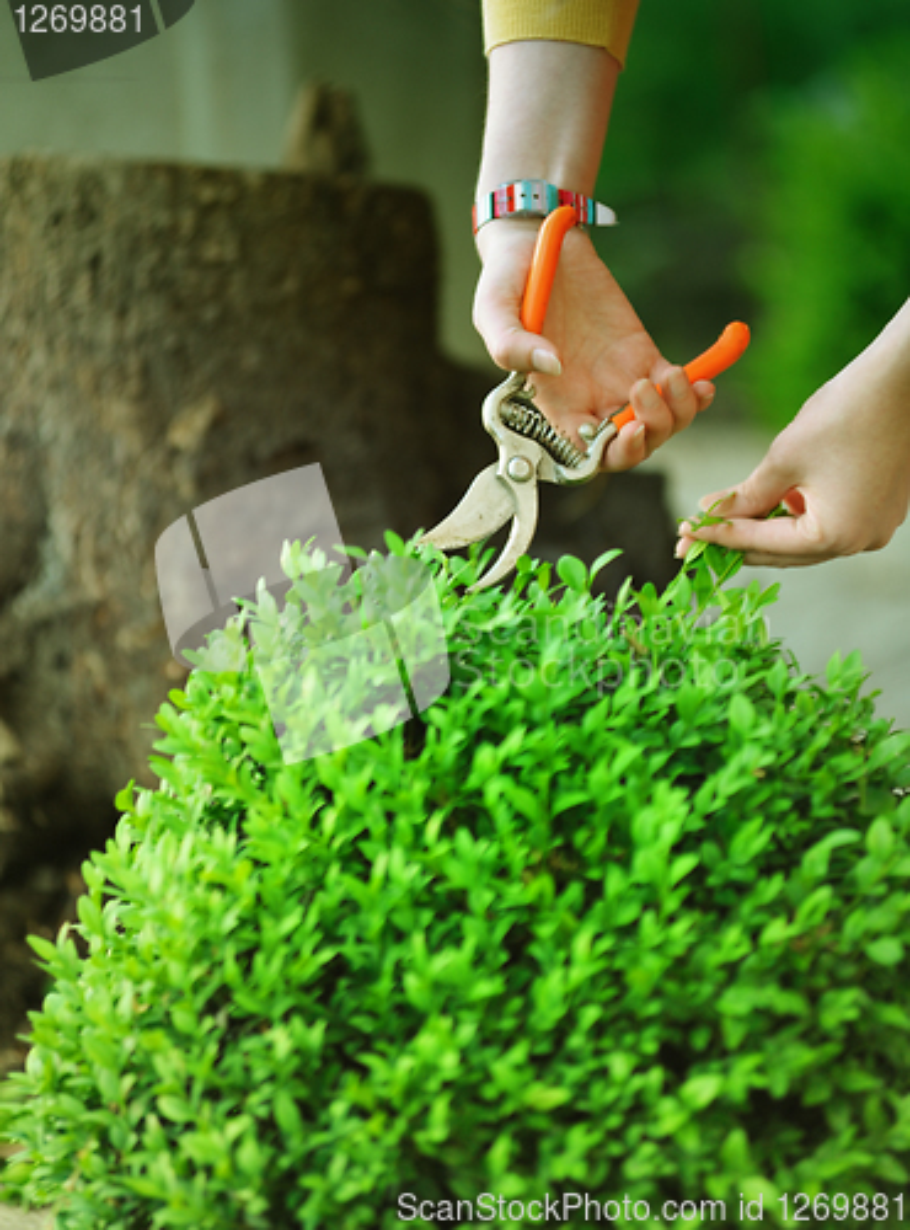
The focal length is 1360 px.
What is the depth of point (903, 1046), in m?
0.446
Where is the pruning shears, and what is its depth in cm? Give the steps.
Pixel: (539, 436)
Opposite edges: (470, 589), (574, 210)
Apparent size = √((574 - 470)² + (589 - 210)²) = 393 px
True size ≈ 18.1 cm
Distance = focal length × true size / apparent size = 1360 × 18.1 / 393 = 62.6 cm
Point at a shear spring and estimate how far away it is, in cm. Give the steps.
Pixel: (539, 431)
Opposite edges: (505, 402), (579, 463)
Apparent size = √((579 - 505)² + (463 - 402)²) = 96 px
True size ≈ 4.5 cm
Distance = focal length × true size / apparent size = 1360 × 4.5 / 96 = 63.8 cm
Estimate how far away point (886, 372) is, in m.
0.599
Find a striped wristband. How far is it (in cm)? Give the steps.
Pixel: (537, 205)
Opposite edges: (475, 202), (613, 212)
Apparent size = √((613 - 475)² + (212 - 202)²) = 138 px
True size ≈ 7.0 cm
Distance = focal length × true size / apparent size = 1360 × 7.0 / 138 = 69.0 cm
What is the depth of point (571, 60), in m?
0.684
